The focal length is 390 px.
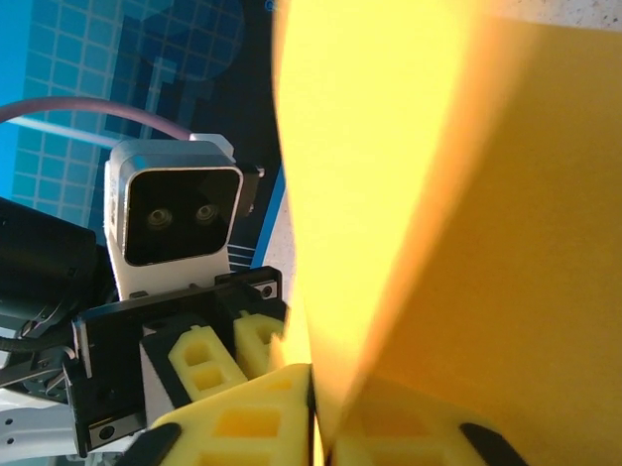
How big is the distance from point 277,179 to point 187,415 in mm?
673

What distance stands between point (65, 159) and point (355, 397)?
26.85 inches

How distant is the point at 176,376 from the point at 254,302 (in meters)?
0.047

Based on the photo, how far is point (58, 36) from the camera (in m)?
0.558

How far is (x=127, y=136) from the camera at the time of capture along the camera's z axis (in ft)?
2.060

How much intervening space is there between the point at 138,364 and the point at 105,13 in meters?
0.602

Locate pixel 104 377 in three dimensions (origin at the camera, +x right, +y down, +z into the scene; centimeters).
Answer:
(-8.0, 5.6, 14.9)

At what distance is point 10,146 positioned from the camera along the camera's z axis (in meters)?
0.575

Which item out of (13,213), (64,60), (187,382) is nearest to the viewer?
(187,382)

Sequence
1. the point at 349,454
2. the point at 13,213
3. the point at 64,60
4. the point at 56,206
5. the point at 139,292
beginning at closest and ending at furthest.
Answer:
the point at 349,454 → the point at 139,292 → the point at 13,213 → the point at 64,60 → the point at 56,206

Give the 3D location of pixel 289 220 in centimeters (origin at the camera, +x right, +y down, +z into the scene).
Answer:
(-3.6, -2.0, 63.9)

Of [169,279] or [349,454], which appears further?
[169,279]

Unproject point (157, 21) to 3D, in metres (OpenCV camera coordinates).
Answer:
(-0.235, -0.323, 0.592)

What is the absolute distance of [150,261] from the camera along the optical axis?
158mm

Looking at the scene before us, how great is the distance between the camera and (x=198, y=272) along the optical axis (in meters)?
0.175

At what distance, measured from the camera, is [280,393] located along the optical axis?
7.3 centimetres

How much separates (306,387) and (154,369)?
0.236ft

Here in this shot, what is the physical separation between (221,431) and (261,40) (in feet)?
2.269

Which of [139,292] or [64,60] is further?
[64,60]

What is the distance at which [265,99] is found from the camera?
68.8cm

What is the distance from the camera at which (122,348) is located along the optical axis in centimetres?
14.9

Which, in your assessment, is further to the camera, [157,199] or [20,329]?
[20,329]

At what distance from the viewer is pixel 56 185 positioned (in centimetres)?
61.5
